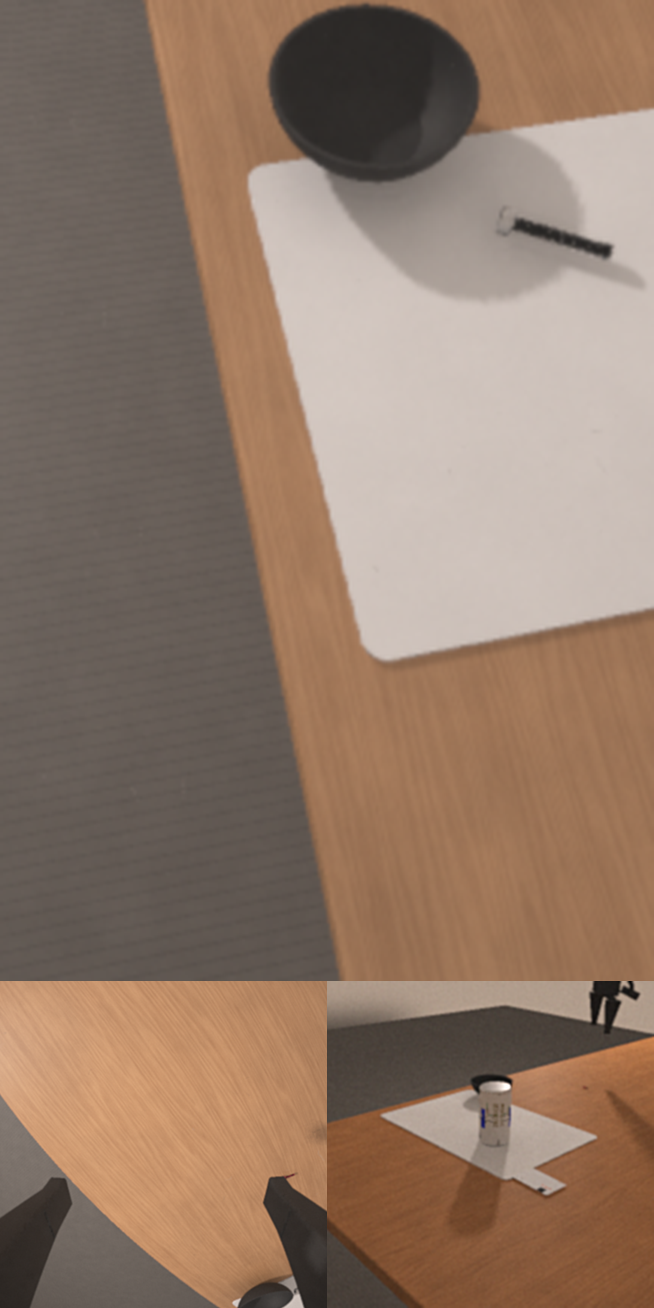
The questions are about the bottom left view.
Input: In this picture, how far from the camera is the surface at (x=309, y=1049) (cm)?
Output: 20cm
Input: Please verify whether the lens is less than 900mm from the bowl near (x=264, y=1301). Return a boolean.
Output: true
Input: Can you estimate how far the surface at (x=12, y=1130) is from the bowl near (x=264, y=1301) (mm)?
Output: 1316mm
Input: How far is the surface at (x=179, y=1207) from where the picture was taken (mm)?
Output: 290mm
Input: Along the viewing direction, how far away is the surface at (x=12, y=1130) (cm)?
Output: 110cm
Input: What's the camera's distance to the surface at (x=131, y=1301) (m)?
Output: 1.81m
